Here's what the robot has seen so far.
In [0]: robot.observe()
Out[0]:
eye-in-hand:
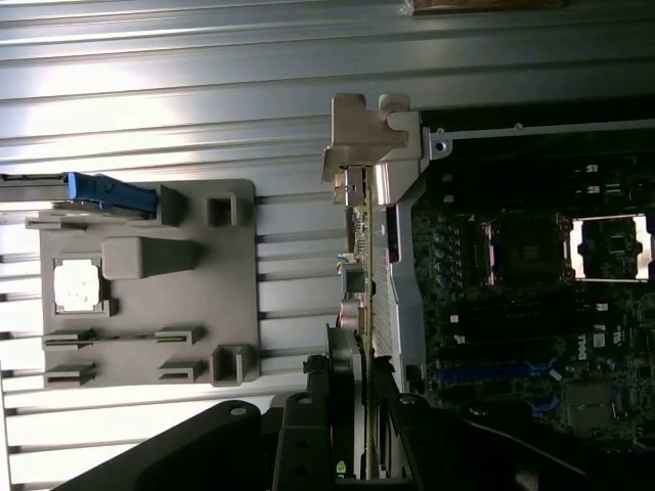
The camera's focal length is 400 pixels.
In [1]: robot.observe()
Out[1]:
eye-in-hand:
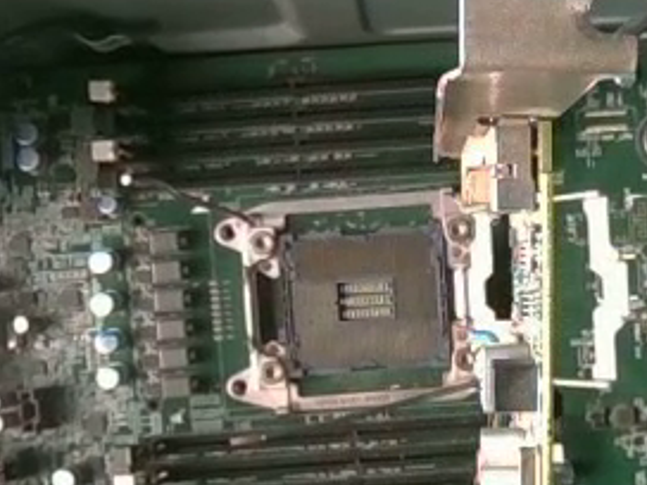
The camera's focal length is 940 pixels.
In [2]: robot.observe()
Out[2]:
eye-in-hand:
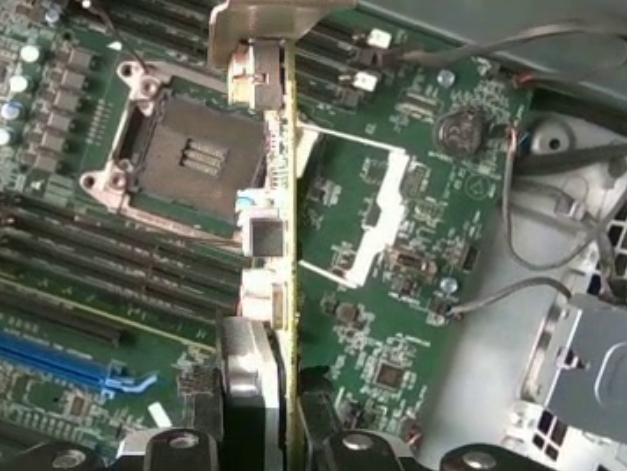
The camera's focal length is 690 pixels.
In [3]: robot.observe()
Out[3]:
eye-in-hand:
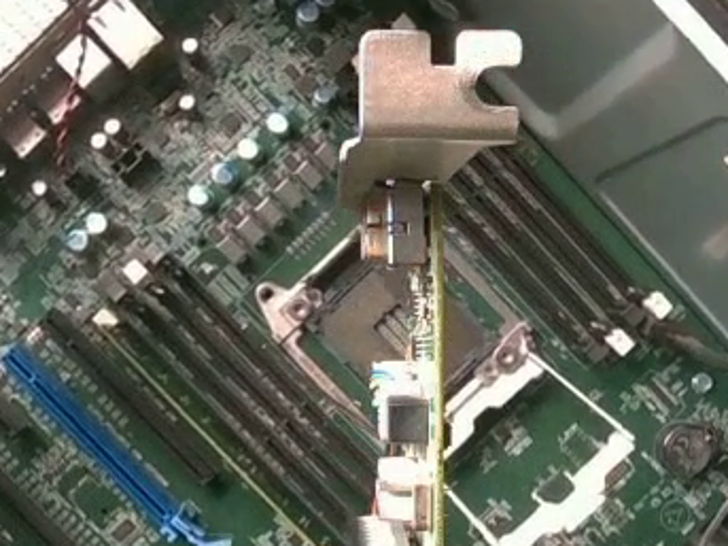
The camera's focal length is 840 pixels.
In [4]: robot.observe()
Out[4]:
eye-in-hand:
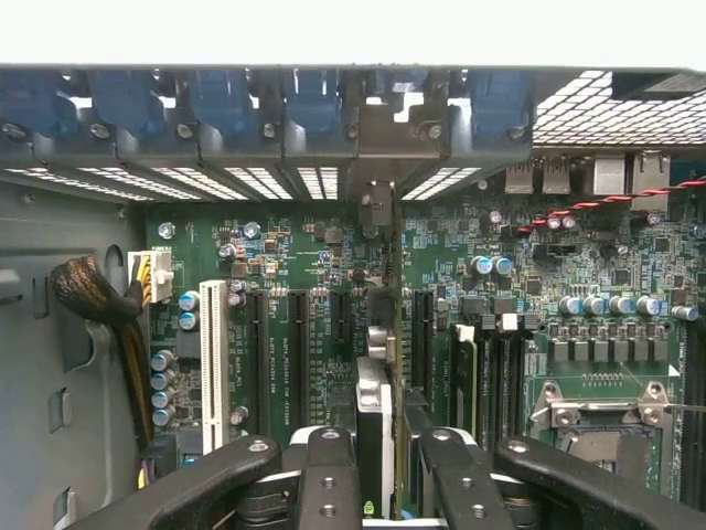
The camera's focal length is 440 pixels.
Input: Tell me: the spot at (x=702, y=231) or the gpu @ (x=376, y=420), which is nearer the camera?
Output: the gpu @ (x=376, y=420)
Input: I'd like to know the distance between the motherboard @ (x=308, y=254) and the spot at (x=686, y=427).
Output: 21.6 cm
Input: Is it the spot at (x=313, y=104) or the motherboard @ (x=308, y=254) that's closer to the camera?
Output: the spot at (x=313, y=104)
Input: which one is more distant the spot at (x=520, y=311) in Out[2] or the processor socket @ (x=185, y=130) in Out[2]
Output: the spot at (x=520, y=311) in Out[2]
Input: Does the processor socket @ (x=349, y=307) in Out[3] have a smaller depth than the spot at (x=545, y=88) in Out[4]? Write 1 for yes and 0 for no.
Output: 0
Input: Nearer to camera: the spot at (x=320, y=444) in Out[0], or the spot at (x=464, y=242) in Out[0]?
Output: the spot at (x=320, y=444) in Out[0]
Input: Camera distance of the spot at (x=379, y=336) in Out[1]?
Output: 33.5 cm
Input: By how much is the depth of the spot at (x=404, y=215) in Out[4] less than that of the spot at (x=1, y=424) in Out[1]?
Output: 12.6 cm
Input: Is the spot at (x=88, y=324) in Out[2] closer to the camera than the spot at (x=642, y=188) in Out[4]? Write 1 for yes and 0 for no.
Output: 0
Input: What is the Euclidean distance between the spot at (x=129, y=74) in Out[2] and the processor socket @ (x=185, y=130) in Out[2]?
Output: 3.8 cm
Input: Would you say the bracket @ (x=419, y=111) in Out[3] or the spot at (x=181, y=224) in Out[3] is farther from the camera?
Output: the spot at (x=181, y=224) in Out[3]
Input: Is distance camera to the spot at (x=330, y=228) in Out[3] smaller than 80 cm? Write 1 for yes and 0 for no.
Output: 1
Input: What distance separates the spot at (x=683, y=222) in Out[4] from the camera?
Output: 22.0 cm
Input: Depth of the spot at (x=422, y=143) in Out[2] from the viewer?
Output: 34.3 cm
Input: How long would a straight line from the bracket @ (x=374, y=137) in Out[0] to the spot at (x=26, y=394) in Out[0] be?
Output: 47.9 cm
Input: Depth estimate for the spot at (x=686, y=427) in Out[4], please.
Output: 22.4 cm
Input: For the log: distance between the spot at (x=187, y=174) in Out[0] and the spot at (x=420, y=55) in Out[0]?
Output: 27.1 cm
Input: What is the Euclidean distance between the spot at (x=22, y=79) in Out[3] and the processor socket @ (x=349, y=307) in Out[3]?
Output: 14.5 cm
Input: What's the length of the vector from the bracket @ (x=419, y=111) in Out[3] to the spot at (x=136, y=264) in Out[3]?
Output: 20.6 cm
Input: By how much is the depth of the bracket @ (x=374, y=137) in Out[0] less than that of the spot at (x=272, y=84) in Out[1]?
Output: 21.4 cm
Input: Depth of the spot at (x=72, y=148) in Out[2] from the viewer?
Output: 31.5 cm
